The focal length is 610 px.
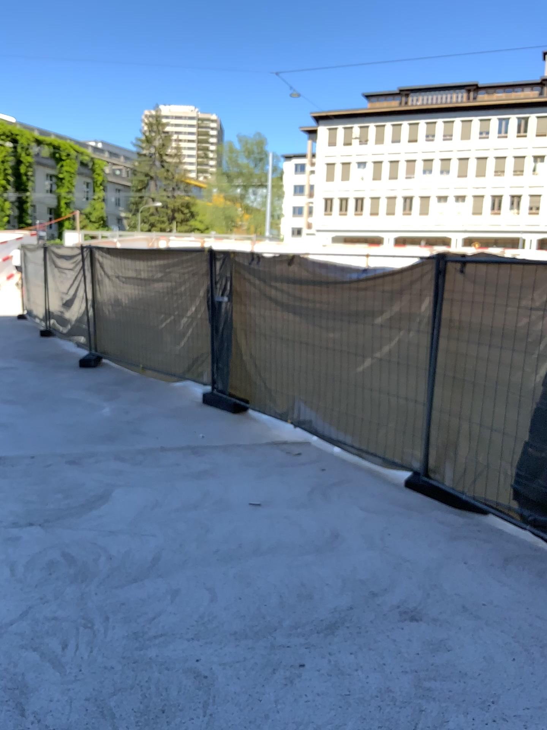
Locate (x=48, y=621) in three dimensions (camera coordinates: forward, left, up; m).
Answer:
(2.77, 1.02, -1.17)

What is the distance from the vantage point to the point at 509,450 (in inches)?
175

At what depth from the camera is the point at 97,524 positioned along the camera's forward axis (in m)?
3.93

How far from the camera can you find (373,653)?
2629mm

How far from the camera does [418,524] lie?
13.6 feet

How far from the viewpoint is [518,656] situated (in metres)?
2.66

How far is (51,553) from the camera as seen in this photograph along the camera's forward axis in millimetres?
3488

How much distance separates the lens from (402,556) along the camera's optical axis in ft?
11.9

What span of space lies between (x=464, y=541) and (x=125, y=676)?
7.64 feet

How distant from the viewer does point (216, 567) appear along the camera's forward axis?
3381 millimetres

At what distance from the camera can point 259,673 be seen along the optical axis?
2459 mm

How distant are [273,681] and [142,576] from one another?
1.09m

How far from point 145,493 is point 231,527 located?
2.99ft

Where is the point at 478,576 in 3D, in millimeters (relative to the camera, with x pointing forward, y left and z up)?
(3414, -1134, -1184)

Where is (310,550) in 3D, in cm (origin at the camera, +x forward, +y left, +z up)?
(366, -21, -112)
